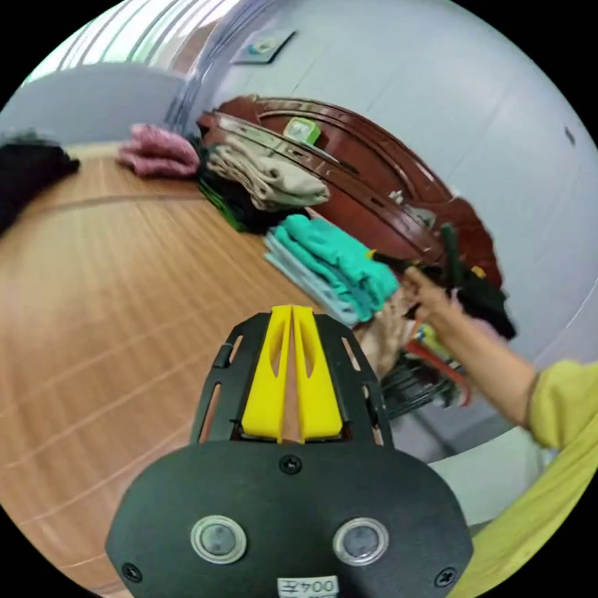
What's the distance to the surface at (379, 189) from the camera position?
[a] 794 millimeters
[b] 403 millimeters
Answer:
a
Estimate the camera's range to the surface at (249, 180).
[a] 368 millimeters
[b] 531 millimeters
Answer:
b
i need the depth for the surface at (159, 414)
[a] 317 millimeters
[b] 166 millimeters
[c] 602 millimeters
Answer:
b
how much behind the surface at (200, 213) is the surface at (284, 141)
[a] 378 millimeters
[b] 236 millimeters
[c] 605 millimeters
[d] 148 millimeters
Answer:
a
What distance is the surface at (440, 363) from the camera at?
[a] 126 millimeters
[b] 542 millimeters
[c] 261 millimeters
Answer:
b
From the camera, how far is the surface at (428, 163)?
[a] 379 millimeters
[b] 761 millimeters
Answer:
b
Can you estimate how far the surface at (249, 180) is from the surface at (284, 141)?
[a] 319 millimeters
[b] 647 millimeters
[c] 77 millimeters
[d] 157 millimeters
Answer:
b
